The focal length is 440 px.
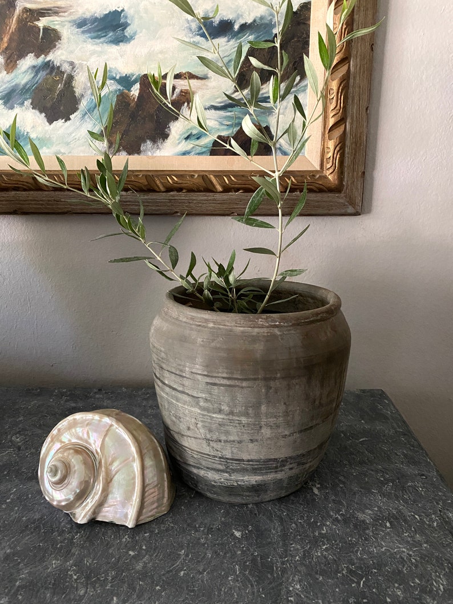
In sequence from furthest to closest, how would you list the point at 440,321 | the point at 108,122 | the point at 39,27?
the point at 440,321 > the point at 39,27 > the point at 108,122

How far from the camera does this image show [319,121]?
0.65 meters

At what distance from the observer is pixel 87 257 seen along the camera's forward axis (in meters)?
0.73

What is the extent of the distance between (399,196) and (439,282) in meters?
0.16

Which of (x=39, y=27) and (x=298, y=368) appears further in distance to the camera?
(x=39, y=27)

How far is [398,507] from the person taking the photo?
488 mm

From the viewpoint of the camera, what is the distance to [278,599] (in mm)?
379

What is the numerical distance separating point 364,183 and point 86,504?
0.59 meters

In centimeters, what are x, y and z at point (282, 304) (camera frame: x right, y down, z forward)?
(7, 0, 58)

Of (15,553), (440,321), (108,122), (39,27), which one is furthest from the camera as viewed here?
(440,321)

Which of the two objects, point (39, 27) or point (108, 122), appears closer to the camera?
point (108, 122)

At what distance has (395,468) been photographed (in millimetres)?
558

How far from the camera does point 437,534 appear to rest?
45 cm

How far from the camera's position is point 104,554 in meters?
0.42

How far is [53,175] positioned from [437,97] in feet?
1.95

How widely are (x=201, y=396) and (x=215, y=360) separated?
4 centimetres

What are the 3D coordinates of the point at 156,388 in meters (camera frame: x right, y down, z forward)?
(-0.08, 0.10, 0.49)

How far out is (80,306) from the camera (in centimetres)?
76

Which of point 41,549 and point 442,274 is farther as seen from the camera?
point 442,274

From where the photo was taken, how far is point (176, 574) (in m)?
0.40

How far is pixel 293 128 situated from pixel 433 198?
361 millimetres

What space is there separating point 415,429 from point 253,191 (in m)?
0.52

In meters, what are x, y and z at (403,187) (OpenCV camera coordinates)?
(0.28, -0.18, 0.69)
